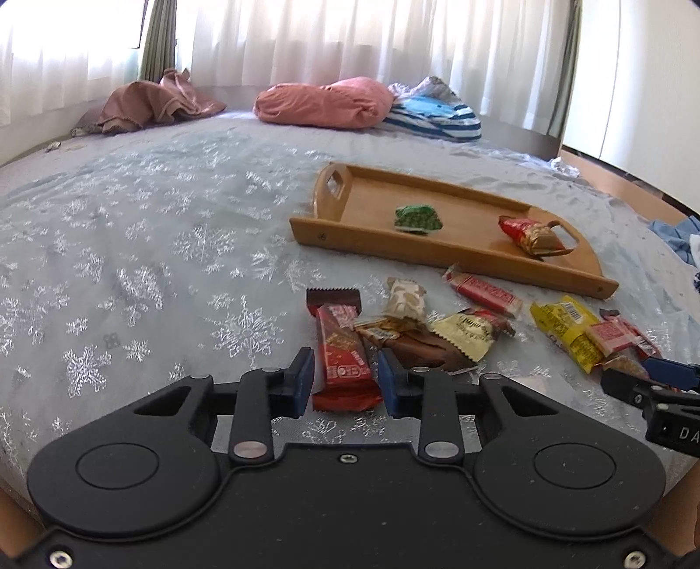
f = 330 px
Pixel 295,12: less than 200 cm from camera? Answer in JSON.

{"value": true}

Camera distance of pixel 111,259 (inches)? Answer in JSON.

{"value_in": 9.1}

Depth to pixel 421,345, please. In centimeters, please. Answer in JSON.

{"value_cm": 18.0}

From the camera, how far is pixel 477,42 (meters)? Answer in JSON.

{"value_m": 1.327}

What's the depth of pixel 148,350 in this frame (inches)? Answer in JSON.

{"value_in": 6.4}

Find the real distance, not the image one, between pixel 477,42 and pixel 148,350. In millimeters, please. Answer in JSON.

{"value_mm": 1923}

